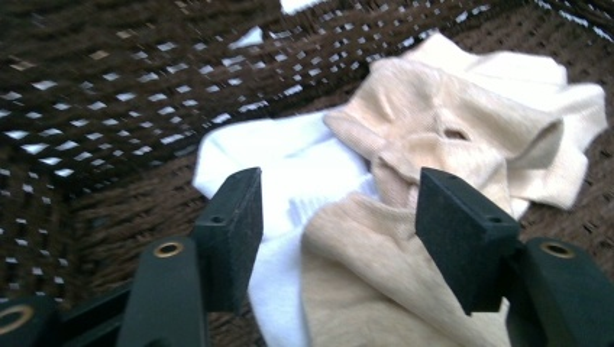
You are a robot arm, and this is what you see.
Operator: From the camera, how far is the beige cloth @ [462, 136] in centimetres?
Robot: Its depth is about 15.1 cm.
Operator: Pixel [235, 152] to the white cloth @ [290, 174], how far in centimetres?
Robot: It's about 3.9 cm.
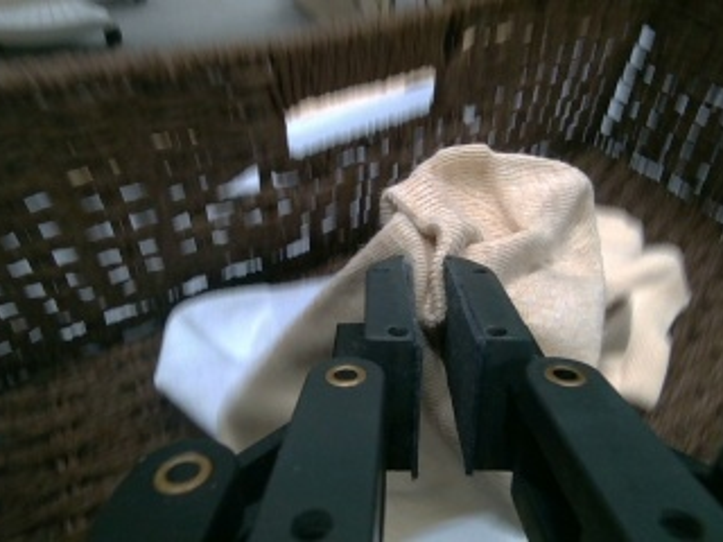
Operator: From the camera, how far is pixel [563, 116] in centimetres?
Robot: Its depth is about 28.8 cm.
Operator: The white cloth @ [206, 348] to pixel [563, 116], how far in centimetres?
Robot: It's about 23.9 cm.
